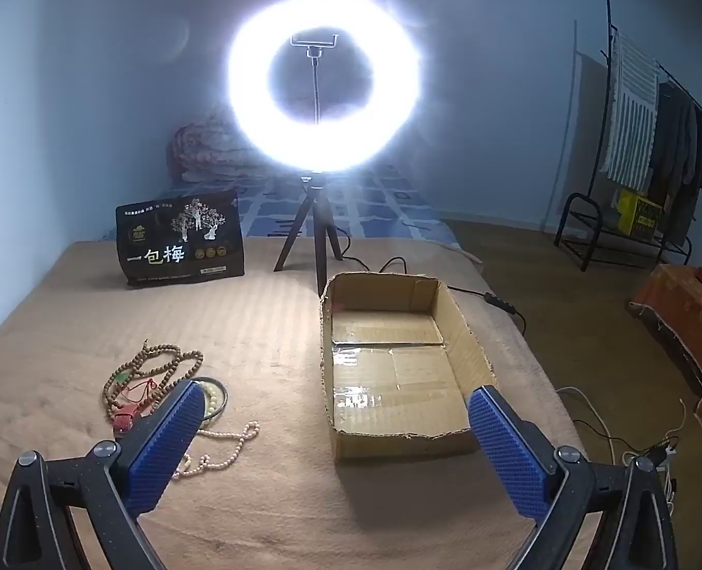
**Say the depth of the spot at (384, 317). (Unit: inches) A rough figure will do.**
19 in

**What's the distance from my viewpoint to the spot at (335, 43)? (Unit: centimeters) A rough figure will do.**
35 cm

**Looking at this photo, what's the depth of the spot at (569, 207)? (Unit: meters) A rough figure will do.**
1.59 m

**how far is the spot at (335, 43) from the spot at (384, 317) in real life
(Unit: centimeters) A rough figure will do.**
41 cm

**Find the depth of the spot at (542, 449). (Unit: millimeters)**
68 mm

